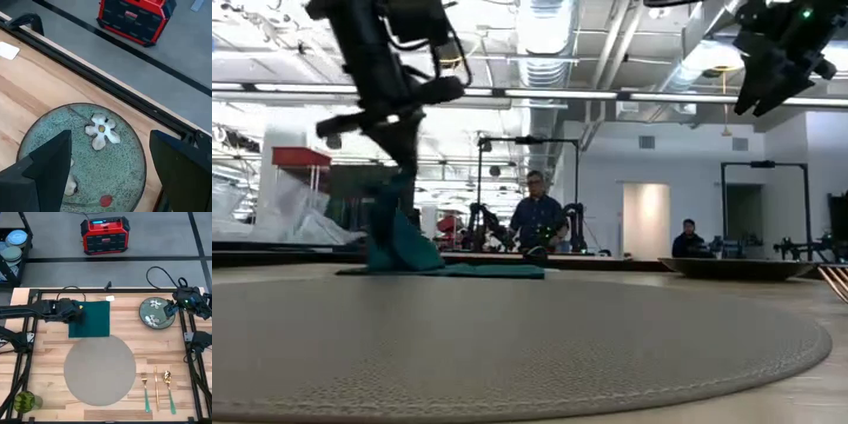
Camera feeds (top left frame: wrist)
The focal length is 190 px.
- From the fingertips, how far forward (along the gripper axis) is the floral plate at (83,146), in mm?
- 195mm.
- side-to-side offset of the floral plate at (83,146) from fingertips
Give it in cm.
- Left: 3.0cm.
